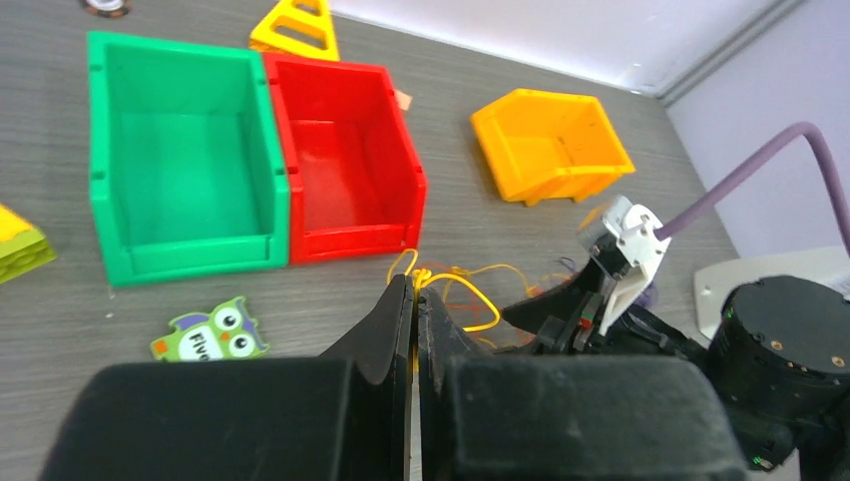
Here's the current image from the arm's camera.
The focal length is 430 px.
> distance from camera to the green owl-shaped puzzle card (cm)?
31.5 cm
> i need the depth for the yellow bin seen at <556, 154>
[cm]
61.6 cm
> How far is the block seen at <293, 30> from where the picture was taken (cm)?
50.4 cm
> Distance of the red plastic bin seen at <358, 184> from the lens (cm)?
44.8 cm
> How far does the red plastic bin seen at <358, 184> extend at its longest (cm)?
18.1 cm
